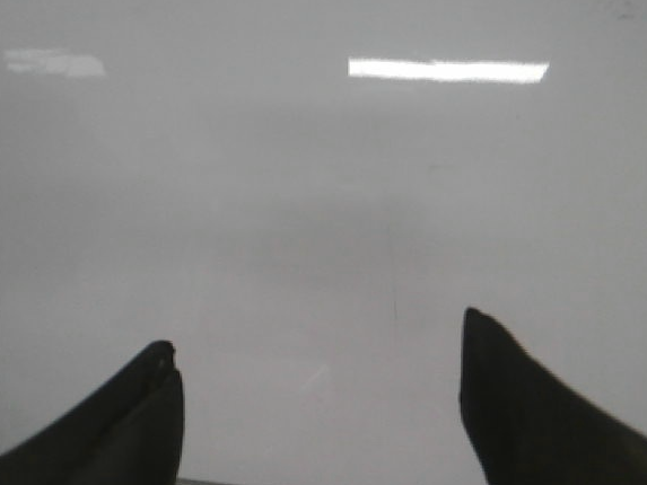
The whiteboard at [295, 192] lies at roughly 35cm from the camera.
Ranking point [182, 428] and point [404, 72] by depth, the farther comes out as point [404, 72].
From the lens, point [82, 458] is about 7cm away.
